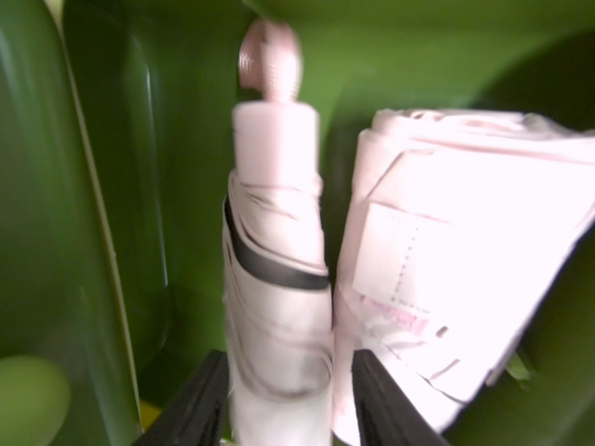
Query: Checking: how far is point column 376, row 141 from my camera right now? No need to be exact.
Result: 77 mm.
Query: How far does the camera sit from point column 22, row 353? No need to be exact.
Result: 65 mm.
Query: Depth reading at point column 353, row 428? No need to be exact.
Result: 124 mm.
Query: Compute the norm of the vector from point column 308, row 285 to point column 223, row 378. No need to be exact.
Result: 43 mm.
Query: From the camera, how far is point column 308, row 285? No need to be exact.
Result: 92 mm.
